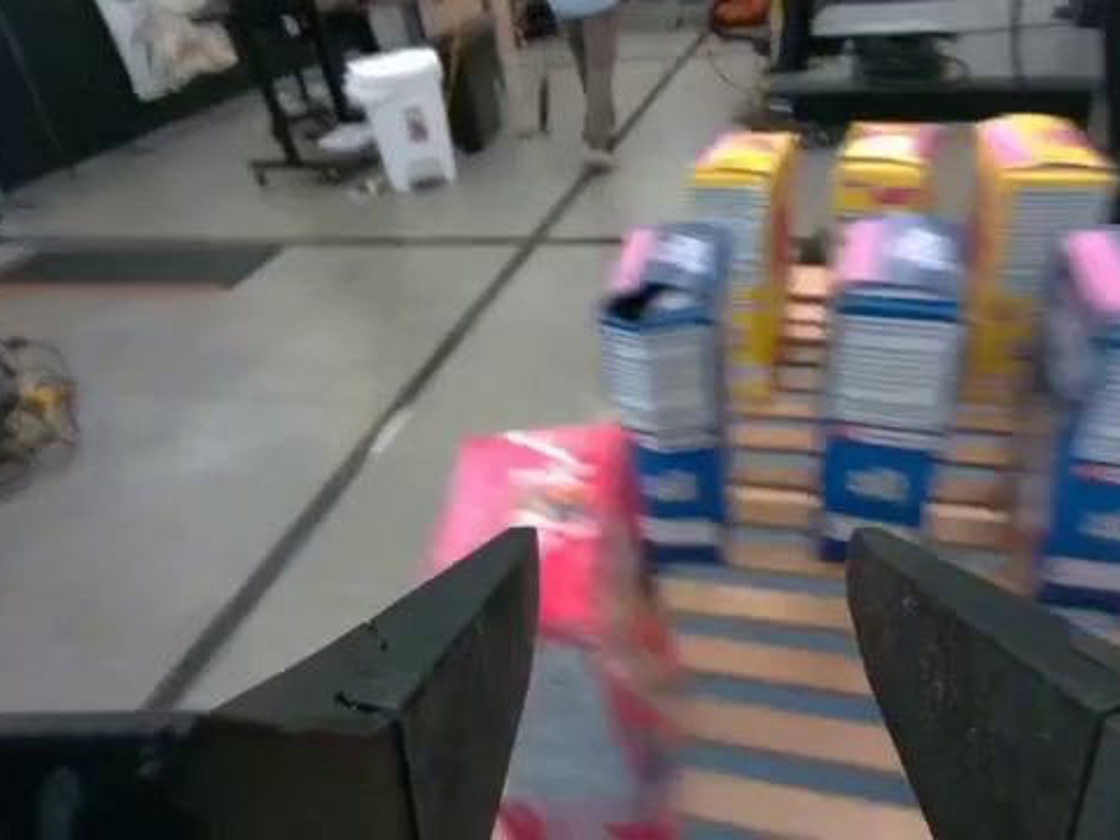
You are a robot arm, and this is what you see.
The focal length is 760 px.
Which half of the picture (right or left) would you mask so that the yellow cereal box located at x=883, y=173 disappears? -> right
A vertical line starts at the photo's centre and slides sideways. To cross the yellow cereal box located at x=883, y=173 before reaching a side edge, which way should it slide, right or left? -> right
